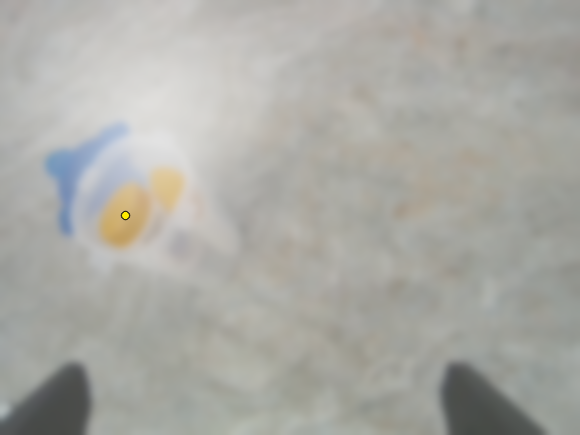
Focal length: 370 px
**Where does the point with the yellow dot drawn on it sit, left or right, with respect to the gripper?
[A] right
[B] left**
[B] left

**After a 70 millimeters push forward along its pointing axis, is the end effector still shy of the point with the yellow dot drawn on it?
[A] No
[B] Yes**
[B] Yes

